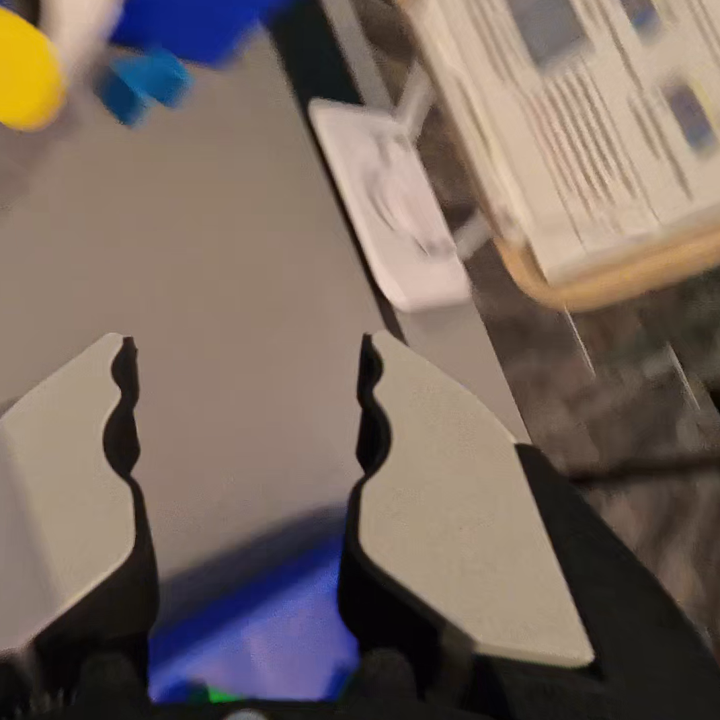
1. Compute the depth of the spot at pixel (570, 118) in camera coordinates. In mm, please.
That's 440mm.
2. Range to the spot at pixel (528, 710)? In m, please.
Roughly 0.061m from the viewpoint.
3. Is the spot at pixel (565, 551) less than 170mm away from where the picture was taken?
Yes.
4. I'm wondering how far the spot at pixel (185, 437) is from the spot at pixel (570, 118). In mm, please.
Best guess: 362mm.
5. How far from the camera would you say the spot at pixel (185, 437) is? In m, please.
It's roughly 0.333m from the lens.
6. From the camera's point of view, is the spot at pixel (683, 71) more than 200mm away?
Yes.
